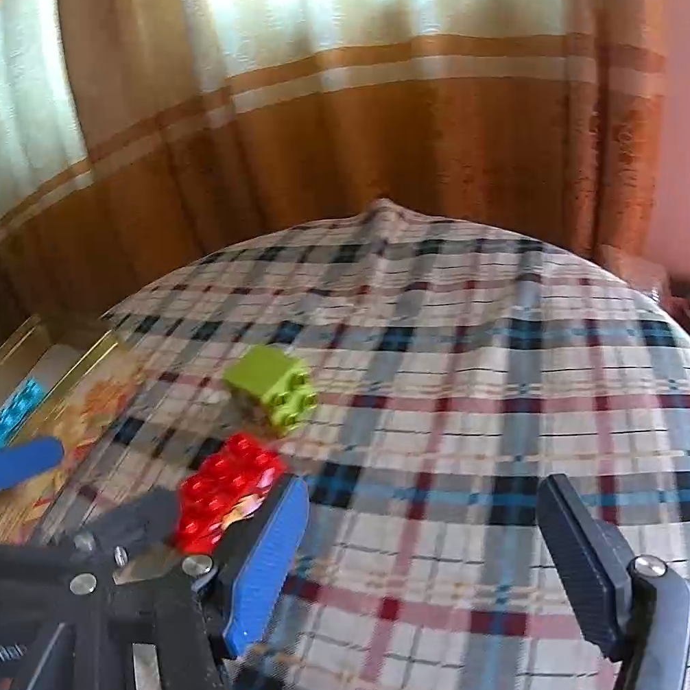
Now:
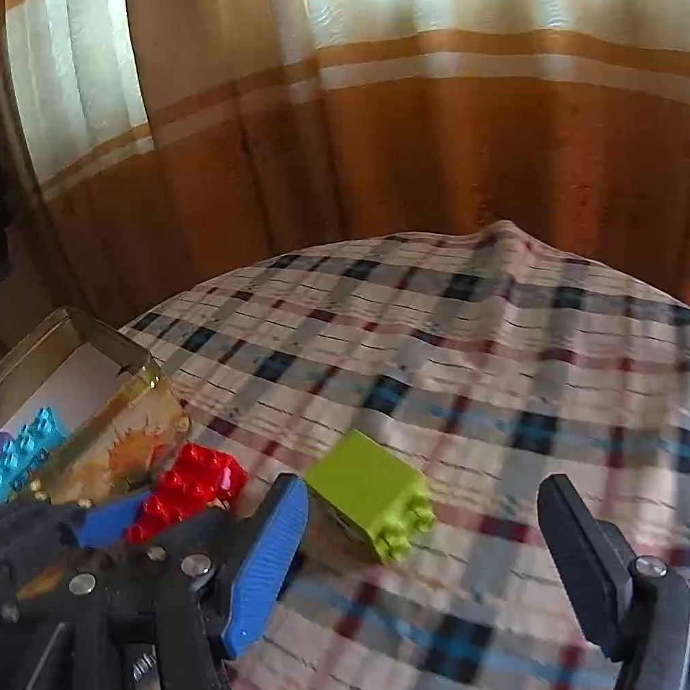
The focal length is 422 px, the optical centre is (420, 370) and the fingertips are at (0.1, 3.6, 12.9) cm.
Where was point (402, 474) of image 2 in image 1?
[288, 363]
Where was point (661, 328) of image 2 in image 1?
[506, 256]
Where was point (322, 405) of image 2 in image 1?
[242, 348]
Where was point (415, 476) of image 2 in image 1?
[297, 363]
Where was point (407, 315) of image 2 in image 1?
[306, 280]
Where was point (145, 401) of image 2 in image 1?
[110, 358]
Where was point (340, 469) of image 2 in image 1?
[247, 367]
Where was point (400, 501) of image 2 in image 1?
[285, 378]
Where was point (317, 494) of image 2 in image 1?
[233, 387]
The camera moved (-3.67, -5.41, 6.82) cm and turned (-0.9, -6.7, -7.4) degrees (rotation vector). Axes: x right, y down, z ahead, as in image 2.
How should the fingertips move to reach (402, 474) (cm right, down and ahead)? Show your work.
In image 1: (288, 363)
Lens distortion: small
Corrected for the turn = (288, 363) rotated by (0.9, 6.7, 7.4) degrees = (343, 343)
Disparity in y = 343 − 474 = -131 px
Pixels from centre = 343 − 370 = -27 px
Depth = (focal length × move down − pixels from centre × move ahead) / disparity = (422 × (-5.41) − (-27) × 6.82) / (-131) = (-2283.02 − (-184.14)) / (-131) = -2098.88 / (-131) = 16.0 cm
Right of the camera = (x − centre x) × depth / focal length = (402 − 420) × 16.0 / 422 = -0.7 cm
Down from the camera = (y − centre y) × depth / focal length = (474 − 370) × 16.0 / 422 = 3.9 cm
Offset = (right, down, depth) − fingertips = (-0.7, 3.9, 16.0) − (0.1, 3.6, 12.9) = (-0.8, 0.3, 3.1) cm
Between the fingers? no
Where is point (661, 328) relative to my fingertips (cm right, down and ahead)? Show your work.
In image 1: (506, 256)
Lens distortion: too large to triangulate
Depth ≈ 22.8 cm
Right of the camera ≈ 14.8 cm
Down from the camera ≈ -2.6 cm
Offset = (right, down, depth) − fingertips = (14.8, -2.6, 22.8) − (0.1, 3.6, 12.9) = (14.7, -6.2, 9.9) cm
Between the fingers? no
